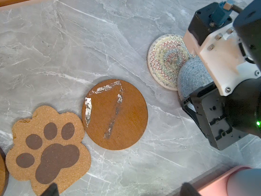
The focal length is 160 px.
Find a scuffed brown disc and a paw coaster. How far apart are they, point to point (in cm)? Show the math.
Scuffed brown disc: at (115, 115), depth ≈ 26.0 cm
Paw coaster: at (49, 149), depth ≈ 23.9 cm
Difference across the image ≈ 10.9 cm
Depth difference = 26.0 - 23.9 = 2.1 cm
Distance = √(difference across the image² + depth difference²) = √(10.9² + 2.1²) = 11.1 cm
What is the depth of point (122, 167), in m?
0.256
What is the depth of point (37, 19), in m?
0.286
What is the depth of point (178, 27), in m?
0.327
